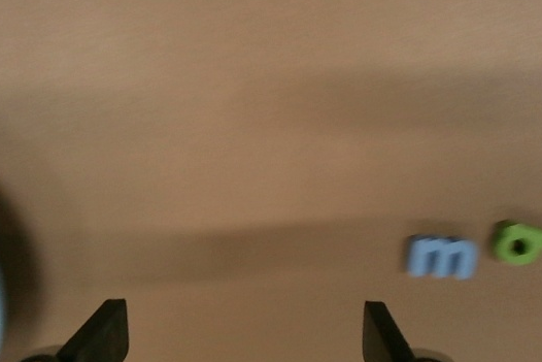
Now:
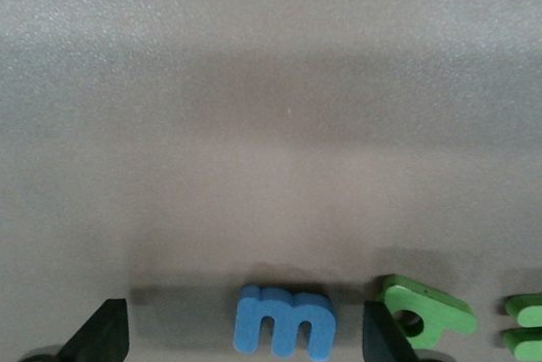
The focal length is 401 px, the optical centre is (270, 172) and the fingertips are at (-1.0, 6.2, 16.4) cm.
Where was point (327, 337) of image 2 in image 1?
[472, 262]
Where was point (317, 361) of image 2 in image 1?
[465, 278]
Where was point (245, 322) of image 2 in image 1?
[418, 255]
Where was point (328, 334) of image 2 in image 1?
[473, 260]
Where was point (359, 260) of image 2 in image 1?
[483, 212]
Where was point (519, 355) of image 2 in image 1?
out of view
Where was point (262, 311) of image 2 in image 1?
[431, 247]
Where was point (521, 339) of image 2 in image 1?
out of view
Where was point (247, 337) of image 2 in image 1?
[419, 265]
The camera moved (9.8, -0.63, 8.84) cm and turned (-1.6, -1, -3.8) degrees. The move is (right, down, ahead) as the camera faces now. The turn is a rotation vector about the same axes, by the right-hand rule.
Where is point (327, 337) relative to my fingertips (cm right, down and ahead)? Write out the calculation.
Match in image 1: (472, 262)
Lens distortion: small
With the camera's turn undone = (472, 262) rotated by (1.6, 1, 3.8) degrees = (473, 264)
Shift in x = 473 - 327 = 146 px
Pixels from centre = 473 - 270 = 203 px
Depth = (focal length * move right - pixels from centre * move ahead) / shift = (401 * 9.8 - 203 * 8.84) / 146 = (3929.8 - 1794.52) / 146 = 2135.28 / 146 = 14.6 cm
Right of the camera = (x - centre x) * depth / focal length = (327 - 270) * 14.6 / 401 = 2.1 cm
Down from the camera = (y - centre y) * depth / focal length = (337 - 172) * 14.6 / 401 = 6.0 cm
Offset = (right, down, depth) - fingertips = (2.1, 6.0, 14.6) - (-1.0, 6.2, 16.4) = (3.1, -0.2, -1.8) cm
If I closed now, would that point be between the fingertips? maybe
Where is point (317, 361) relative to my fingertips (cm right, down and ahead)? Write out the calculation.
Match in image 1: (465, 278)
Lens distortion: small
With the camera's turn undone = (465, 278) rotated by (1.6, 1, 3.8) degrees = (465, 280)
Shift in x = 465 - 317 = 148 px
Pixels from centre = 465 - 270 = 195 px
Depth = (focal length * move right - pixels from centre * move ahead) / shift = (401 * 9.8 - 195 * 8.84) / 148 = (3929.8 - 1723.8) / 148 = 2206 / 148 = 14.9 cm
Right of the camera = (x - centre x) * depth / focal length = (317 - 270) * 14.9 / 401 = 1.7 cm
Down from the camera = (y - centre y) * depth / focal length = (361 - 172) * 14.9 / 401 = 7.0 cm
Offset = (right, down, depth) - fingertips = (1.7, 7.0, 14.9) - (-1.0, 6.2, 16.4) = (2.7, 0.8, -1.5) cm
If I closed now, would that point be between the fingertips? maybe
